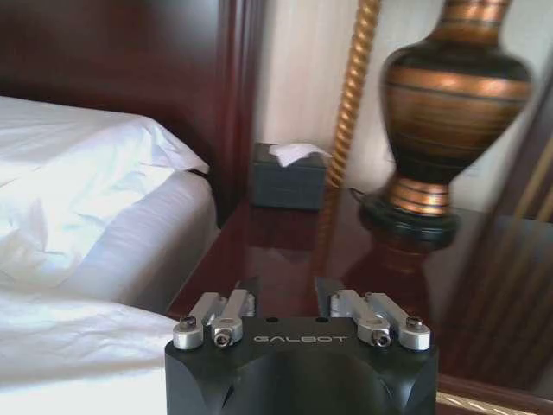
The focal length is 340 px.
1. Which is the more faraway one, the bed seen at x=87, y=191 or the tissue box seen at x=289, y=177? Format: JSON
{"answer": "tissue box"}
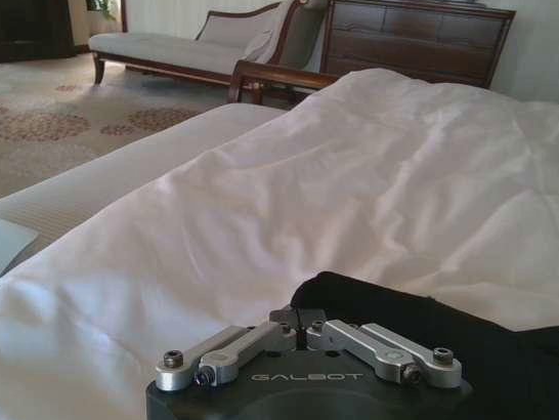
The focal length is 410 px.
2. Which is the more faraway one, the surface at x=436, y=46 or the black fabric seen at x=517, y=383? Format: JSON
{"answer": "surface at x=436, y=46"}
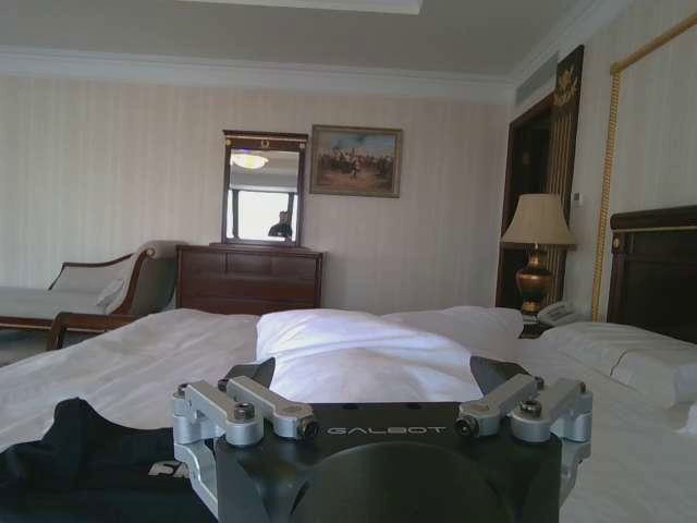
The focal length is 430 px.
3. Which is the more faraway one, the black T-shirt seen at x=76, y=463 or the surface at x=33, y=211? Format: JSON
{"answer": "surface at x=33, y=211"}
